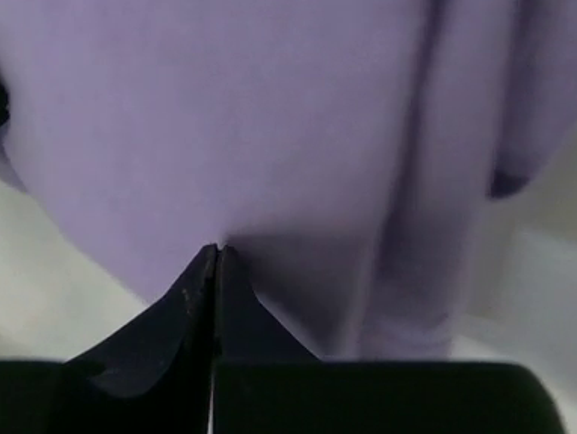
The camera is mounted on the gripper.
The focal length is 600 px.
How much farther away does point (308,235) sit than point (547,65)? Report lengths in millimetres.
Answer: The camera's distance to point (308,235) is greater than its distance to point (547,65) by 43 mm.
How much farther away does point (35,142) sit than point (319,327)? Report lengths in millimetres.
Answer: The camera's distance to point (35,142) is greater than its distance to point (319,327) by 61 mm.
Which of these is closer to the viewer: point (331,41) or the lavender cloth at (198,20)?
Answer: Comparing how far point (331,41) and the lavender cloth at (198,20) are from the camera, the nearer is point (331,41).
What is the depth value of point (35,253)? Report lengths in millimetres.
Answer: Relative to the camera, point (35,253) sits at a depth of 328 mm.
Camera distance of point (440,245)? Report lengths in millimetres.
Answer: Seen from the camera, point (440,245) lies at a depth of 133 mm.
